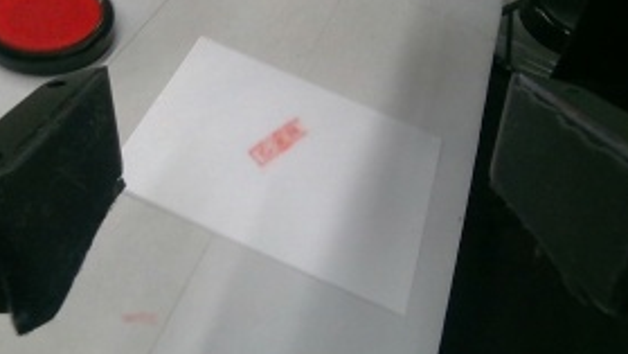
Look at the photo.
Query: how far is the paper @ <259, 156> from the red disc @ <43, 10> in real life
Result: 0.136 m
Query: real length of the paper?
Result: 0.145 m
